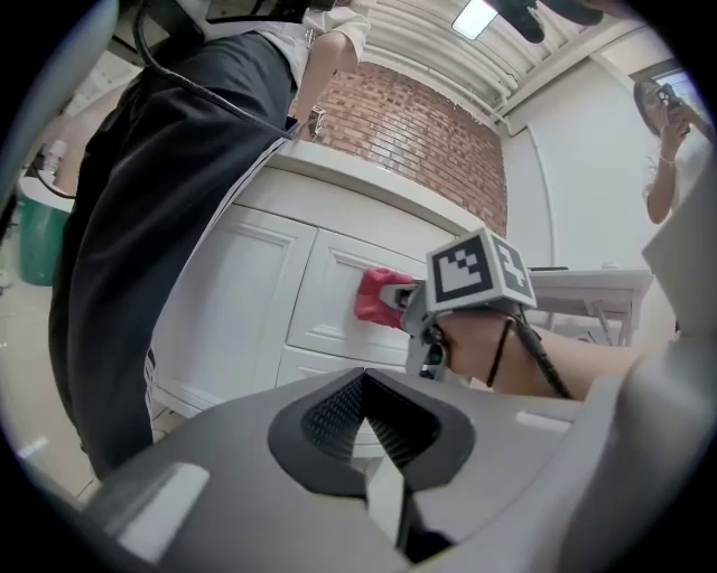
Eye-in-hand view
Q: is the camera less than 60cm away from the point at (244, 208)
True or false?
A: true
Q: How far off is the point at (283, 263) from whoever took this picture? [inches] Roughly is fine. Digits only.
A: 12
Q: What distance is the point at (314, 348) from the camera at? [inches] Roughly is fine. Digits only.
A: 12
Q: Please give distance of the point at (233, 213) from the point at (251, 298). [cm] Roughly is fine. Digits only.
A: 17
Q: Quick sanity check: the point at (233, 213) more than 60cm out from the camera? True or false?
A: false
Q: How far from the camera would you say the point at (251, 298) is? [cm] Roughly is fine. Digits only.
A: 28
